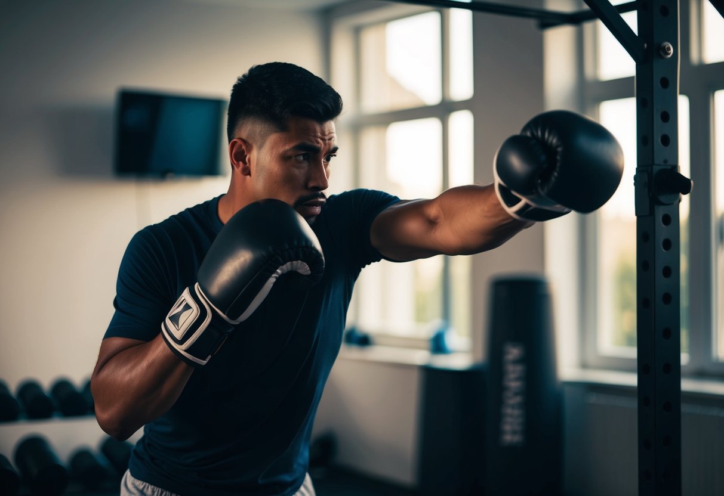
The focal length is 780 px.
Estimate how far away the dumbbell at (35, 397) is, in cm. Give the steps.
Edge pixels: (26, 380), (43, 419)
Physical size ≈ 19.0 cm
Size in pixels = √((43 - 26)² + (419 - 380)²) = 43 px
Depth = focal length × physical size / size in pixels = 780 × 19.0 / 43 = 344.7 cm
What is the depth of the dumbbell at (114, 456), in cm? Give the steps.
Edge pixels: (128, 441), (119, 476)
Physical size ≈ 17.5 cm
Size in pixels = √((128 - 119)² + (476 - 441)²) = 36 px
Depth = focal length × physical size / size in pixels = 780 × 17.5 / 36 = 379.2 cm
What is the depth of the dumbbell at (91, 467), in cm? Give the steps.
Edge pixels: (73, 453), (101, 488)
Physical size ≈ 21.7 cm
Size in pixels = √((101 - 73)² + (488 - 453)²) = 45 px
Depth = focal length × physical size / size in pixels = 780 × 21.7 / 45 = 376.1 cm
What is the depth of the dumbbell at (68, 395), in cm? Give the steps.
Edge pixels: (57, 380), (83, 415)
Physical size ≈ 20.0 cm
Size in pixels = √((83 - 57)² + (415 - 380)²) = 44 px
Depth = focal length × physical size / size in pixels = 780 × 20.0 / 44 = 354.5 cm
